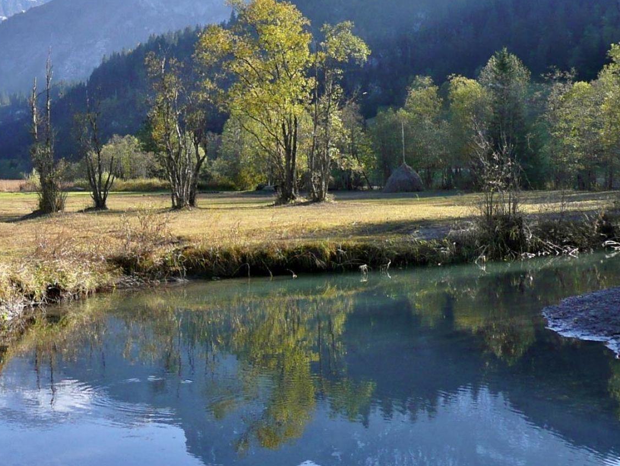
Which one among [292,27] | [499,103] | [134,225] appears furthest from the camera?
[499,103]

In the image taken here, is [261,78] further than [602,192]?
No

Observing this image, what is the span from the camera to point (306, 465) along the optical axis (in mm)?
11887

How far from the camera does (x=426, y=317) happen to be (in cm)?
2227

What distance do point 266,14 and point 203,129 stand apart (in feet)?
27.8

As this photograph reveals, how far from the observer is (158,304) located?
23595 millimetres

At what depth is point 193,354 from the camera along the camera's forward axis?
18.2 m

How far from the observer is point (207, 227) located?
33.5m

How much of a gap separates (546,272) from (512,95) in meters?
44.4

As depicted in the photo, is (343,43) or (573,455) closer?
(573,455)

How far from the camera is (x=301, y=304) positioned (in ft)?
79.0

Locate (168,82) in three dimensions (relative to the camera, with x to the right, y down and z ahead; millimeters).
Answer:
(-8132, -8647, 43081)

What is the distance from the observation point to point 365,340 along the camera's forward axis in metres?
19.7

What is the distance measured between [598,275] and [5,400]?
2092cm

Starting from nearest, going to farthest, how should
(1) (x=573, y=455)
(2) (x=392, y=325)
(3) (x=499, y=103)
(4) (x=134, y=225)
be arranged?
(1) (x=573, y=455), (2) (x=392, y=325), (4) (x=134, y=225), (3) (x=499, y=103)

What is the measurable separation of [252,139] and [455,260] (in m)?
47.5

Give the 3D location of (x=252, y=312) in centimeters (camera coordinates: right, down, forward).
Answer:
(-172, 231, 2271)

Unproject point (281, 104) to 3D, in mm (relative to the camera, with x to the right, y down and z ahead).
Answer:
(-1764, -7857, 46607)

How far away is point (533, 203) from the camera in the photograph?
43.7 m

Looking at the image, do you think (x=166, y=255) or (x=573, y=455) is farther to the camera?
(x=166, y=255)

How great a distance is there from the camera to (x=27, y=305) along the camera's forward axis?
21604 millimetres

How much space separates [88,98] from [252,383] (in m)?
37.8

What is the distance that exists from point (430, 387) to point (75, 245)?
50.8ft
